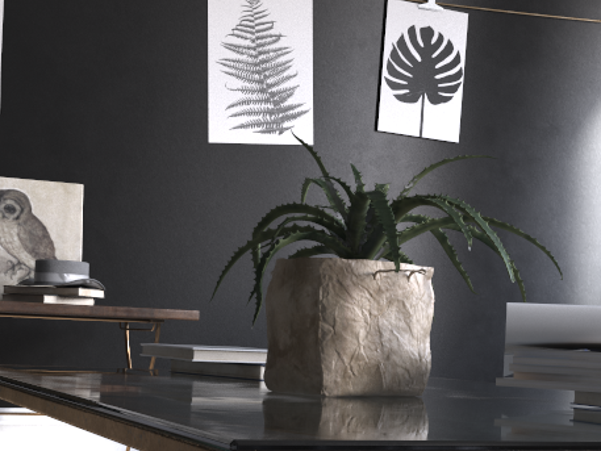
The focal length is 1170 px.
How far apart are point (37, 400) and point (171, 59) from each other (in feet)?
10.7

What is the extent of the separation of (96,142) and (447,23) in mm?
1677

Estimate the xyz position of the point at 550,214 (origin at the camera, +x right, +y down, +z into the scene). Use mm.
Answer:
(1132, -43, 5394)

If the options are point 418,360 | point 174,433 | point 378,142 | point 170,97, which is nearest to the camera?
point 174,433

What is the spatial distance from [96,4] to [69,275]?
4.19ft

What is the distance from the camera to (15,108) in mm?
4380

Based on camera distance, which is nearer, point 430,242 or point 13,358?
point 13,358

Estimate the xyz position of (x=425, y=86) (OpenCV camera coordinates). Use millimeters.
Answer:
(535, -596, 5137)

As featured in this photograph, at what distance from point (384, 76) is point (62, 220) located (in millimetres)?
1634

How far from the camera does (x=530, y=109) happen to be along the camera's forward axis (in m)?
5.38

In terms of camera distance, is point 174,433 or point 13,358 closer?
point 174,433

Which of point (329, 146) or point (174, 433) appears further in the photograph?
point (329, 146)

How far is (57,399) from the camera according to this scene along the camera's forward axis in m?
1.44

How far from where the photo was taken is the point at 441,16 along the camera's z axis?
519 centimetres

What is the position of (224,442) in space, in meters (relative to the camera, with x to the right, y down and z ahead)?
(-0.06, 0.17, 0.92)

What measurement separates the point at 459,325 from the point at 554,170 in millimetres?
865

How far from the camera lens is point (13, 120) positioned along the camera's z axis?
4.38m

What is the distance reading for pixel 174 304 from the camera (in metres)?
4.60

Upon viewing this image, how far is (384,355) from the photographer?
1.64 meters

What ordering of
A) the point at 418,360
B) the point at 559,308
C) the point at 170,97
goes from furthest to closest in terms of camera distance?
1. the point at 170,97
2. the point at 418,360
3. the point at 559,308

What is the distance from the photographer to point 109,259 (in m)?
4.50

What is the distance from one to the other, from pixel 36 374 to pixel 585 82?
4.12 metres

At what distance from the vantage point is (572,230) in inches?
214
